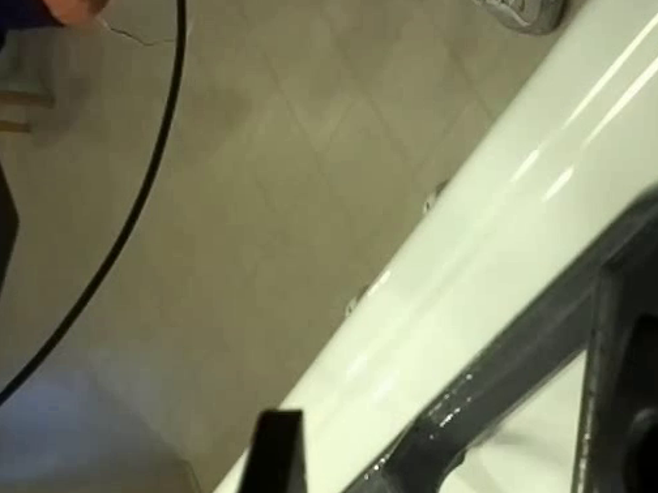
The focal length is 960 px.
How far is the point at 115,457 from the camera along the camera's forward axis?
3.25 m

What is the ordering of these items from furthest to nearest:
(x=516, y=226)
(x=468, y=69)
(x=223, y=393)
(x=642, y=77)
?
1. (x=223, y=393)
2. (x=468, y=69)
3. (x=516, y=226)
4. (x=642, y=77)

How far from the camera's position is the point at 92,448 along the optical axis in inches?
134.88

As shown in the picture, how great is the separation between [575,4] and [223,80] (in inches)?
43.63

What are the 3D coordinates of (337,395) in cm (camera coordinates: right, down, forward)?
(0.3, 5.5, 35.1)

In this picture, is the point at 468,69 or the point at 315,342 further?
the point at 315,342

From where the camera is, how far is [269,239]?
2210 mm

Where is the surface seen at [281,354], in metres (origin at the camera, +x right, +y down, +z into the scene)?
(-0.110, 0.254, 2.245)

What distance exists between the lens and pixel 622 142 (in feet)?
0.76

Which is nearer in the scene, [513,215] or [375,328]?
[513,215]

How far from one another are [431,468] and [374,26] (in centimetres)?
155.8

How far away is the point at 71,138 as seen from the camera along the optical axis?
10.419 ft

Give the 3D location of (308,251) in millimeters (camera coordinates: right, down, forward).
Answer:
(-42, 12, 2076)

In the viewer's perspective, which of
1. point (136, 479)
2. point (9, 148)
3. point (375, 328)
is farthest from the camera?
point (9, 148)

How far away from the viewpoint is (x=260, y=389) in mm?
2342

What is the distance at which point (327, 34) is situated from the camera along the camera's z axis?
1.92 meters

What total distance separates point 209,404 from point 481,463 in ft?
7.74

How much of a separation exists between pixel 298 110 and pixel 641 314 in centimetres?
185.8

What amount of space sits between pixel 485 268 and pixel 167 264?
96.77 inches

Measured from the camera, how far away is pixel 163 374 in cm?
282.6

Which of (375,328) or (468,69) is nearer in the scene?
(375,328)

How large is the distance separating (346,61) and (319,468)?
1570 millimetres

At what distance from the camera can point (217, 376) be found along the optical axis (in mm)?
2533
